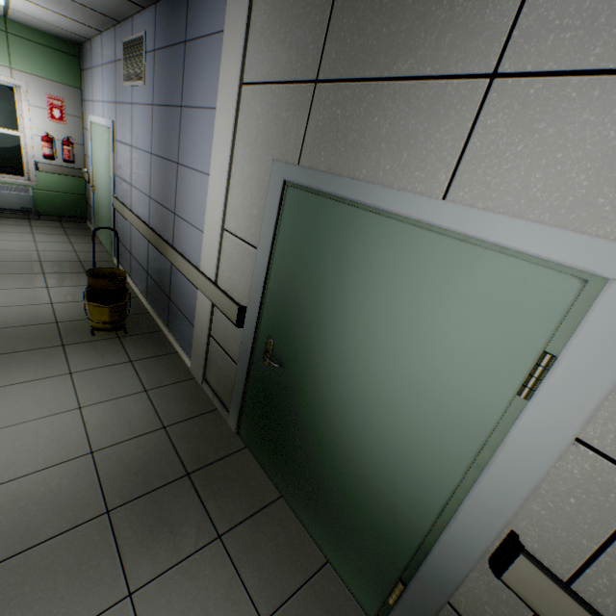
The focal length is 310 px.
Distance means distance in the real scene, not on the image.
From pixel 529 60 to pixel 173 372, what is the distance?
3377mm

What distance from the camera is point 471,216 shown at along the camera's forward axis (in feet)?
3.68

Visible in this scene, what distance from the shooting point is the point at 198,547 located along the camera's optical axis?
186 centimetres

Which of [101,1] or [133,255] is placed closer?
[101,1]

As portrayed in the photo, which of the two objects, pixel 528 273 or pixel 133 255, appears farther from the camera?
pixel 133 255

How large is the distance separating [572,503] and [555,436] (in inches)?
9.1

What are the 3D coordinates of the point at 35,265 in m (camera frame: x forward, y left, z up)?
(4.60, 4.07, 0.64)

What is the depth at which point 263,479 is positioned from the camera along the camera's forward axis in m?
2.35

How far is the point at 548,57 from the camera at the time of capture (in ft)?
3.09

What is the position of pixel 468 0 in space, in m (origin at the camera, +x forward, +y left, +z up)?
(1.08, -0.56, 1.08)

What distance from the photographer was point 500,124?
105cm

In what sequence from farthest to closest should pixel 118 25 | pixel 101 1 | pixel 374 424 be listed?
1. pixel 118 25
2. pixel 101 1
3. pixel 374 424

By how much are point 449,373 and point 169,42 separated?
3702 mm

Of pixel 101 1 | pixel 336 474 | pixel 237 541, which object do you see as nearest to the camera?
pixel 336 474

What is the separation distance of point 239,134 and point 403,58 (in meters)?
1.31

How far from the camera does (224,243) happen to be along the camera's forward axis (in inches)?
99.2

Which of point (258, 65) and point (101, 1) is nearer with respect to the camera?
point (258, 65)

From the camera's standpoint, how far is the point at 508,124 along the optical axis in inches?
40.6

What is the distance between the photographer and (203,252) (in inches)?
108

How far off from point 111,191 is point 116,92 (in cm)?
144

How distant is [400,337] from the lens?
4.59ft

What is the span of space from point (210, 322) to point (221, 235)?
82cm

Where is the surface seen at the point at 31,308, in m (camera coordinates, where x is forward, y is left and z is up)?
(3.61, 3.25, -0.01)
